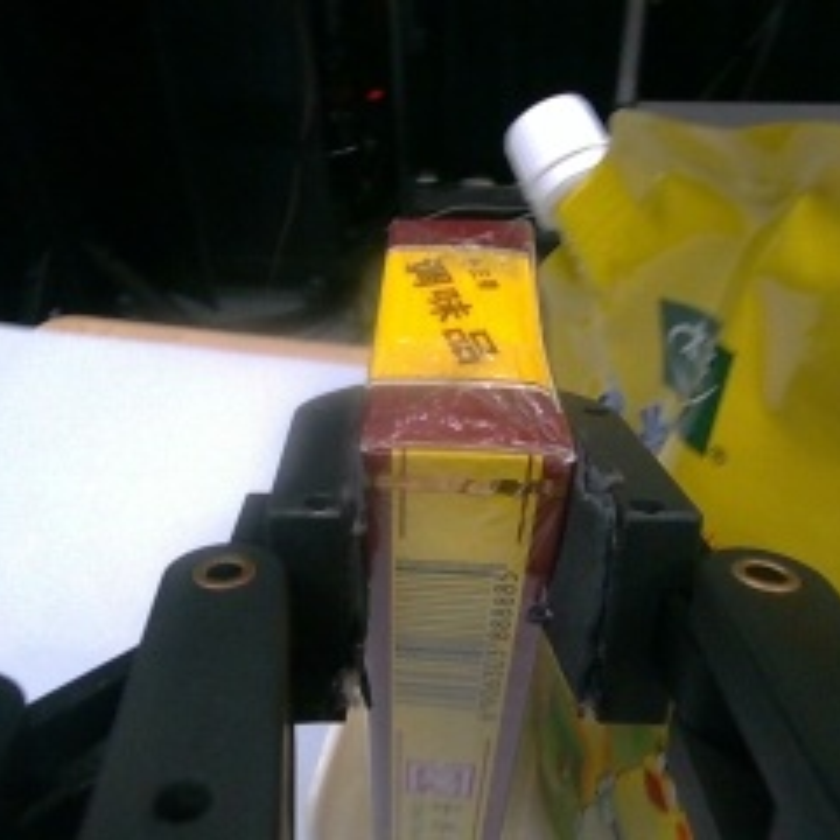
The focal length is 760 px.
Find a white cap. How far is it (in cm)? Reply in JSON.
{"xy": [558, 134], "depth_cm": 16.5}
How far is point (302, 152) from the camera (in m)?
1.40
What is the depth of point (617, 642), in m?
0.07
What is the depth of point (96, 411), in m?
0.43
